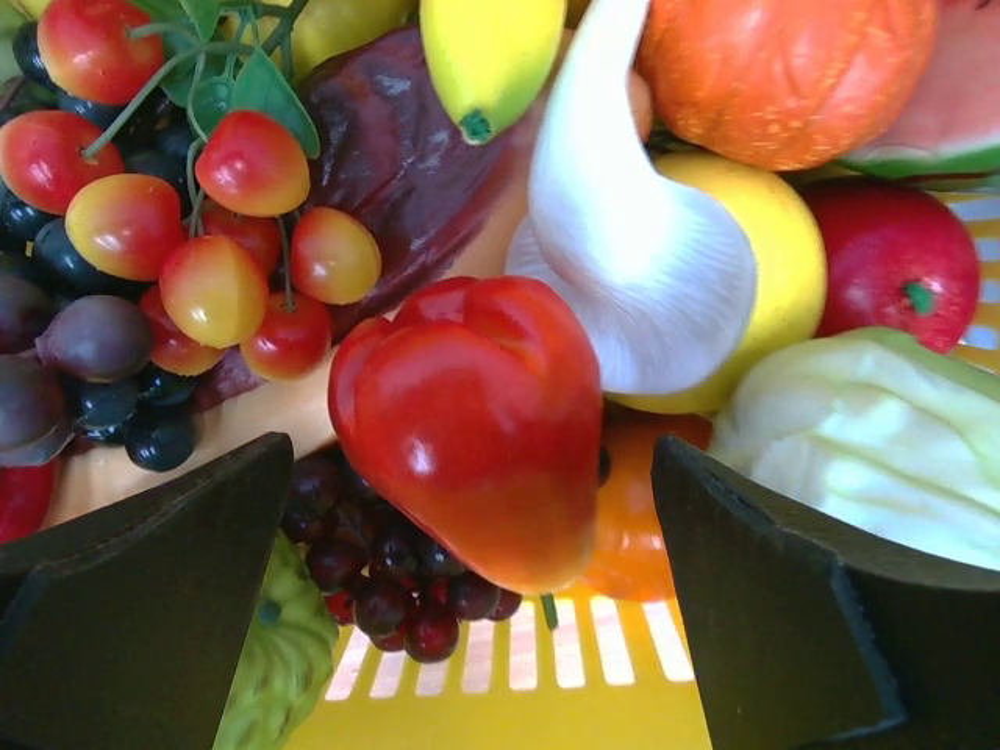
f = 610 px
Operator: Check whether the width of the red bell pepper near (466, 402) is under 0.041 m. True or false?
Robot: False.
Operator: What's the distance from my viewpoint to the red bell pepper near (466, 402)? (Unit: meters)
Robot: About 0.116 m from the camera.
